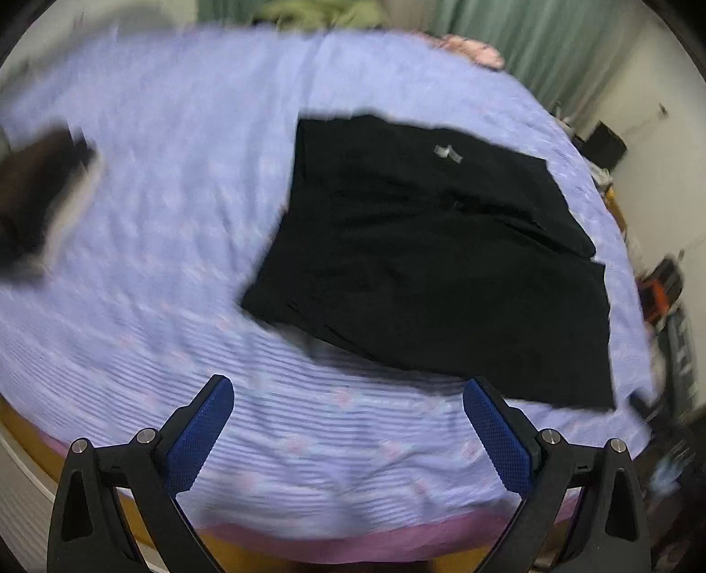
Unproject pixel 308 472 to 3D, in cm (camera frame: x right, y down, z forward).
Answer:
(-3.8, 16.3, 20.3)

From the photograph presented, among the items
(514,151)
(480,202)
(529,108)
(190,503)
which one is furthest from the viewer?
(529,108)

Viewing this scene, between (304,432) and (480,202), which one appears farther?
(480,202)

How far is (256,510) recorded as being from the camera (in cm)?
18.4

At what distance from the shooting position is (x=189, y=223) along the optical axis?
0.959ft

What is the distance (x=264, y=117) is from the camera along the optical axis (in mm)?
386

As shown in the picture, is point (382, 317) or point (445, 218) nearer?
point (382, 317)

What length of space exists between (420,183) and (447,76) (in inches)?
23.90

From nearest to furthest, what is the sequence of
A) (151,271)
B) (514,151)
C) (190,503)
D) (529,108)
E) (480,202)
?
(190,503), (151,271), (480,202), (514,151), (529,108)

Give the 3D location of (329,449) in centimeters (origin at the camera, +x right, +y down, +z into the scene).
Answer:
(-2.0, 14.1, 21.3)

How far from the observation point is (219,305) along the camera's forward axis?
25.5 centimetres

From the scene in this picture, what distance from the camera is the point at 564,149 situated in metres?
0.59

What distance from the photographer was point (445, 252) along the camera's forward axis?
28.6 centimetres

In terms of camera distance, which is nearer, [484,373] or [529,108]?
[484,373]

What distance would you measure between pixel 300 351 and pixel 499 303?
217 millimetres

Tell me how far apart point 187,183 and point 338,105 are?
0.29m

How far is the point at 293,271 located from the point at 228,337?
0.294ft

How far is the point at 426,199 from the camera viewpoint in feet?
1.06

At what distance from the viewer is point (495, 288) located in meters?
0.28

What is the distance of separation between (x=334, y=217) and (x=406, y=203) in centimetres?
8.8

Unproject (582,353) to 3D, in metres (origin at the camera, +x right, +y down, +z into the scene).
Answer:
(0.315, 0.087, 0.278)

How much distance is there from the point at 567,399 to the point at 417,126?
0.47m

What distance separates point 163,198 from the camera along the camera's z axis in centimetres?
30.7
